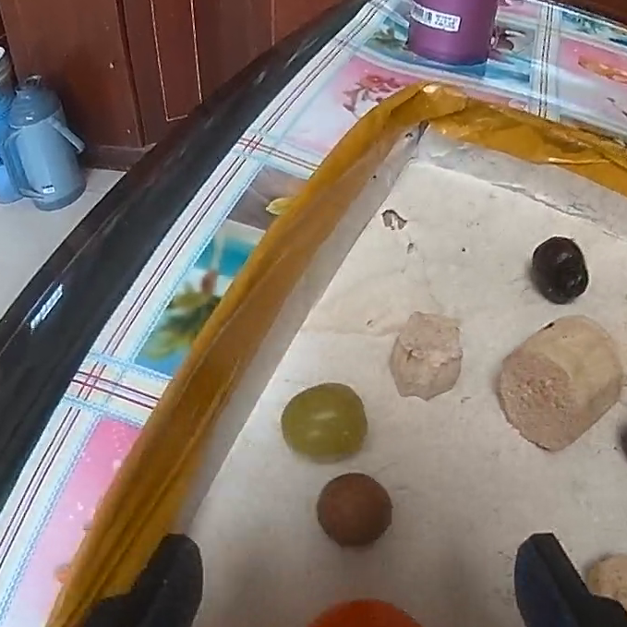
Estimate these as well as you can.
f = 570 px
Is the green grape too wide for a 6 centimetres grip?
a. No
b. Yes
a
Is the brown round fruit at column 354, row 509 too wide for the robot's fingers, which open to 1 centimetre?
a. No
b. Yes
b
